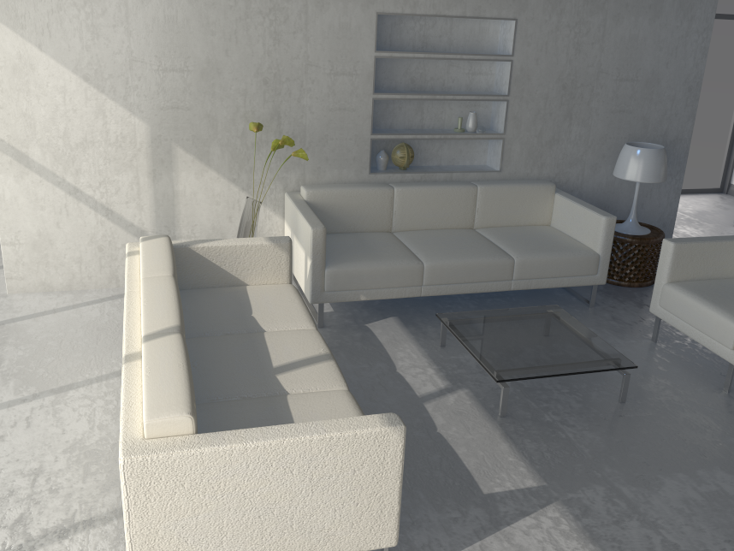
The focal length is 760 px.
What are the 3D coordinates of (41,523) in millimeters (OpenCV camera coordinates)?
(-1126, 857, 2634)

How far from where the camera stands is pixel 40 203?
4420mm

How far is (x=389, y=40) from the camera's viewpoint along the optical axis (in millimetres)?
4862

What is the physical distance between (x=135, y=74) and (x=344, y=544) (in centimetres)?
307

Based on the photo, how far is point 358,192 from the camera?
4671mm

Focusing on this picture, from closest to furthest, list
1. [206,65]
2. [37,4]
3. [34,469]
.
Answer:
[34,469] < [37,4] < [206,65]

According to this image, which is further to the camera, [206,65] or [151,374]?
[206,65]

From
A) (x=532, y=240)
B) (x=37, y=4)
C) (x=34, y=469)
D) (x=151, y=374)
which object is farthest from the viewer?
(x=532, y=240)

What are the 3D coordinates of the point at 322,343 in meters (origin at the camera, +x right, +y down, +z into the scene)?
(-0.19, 0.29, 3.22)

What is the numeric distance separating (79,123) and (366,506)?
3.04 meters

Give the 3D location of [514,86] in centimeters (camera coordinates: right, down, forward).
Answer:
(97, -124, 497)

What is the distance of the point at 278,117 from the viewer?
4621 millimetres

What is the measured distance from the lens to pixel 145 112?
14.4ft

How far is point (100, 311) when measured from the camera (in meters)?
4.35

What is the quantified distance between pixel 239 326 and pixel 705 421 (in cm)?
218

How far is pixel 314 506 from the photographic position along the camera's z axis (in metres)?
2.22

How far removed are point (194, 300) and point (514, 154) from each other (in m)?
2.57

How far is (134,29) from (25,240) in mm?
1380

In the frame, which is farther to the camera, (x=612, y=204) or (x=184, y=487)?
(x=612, y=204)

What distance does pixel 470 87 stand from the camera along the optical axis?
5116mm

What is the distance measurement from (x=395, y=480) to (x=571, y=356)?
1641 mm

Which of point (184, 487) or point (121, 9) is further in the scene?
point (121, 9)

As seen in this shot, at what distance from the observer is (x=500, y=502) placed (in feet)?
9.33
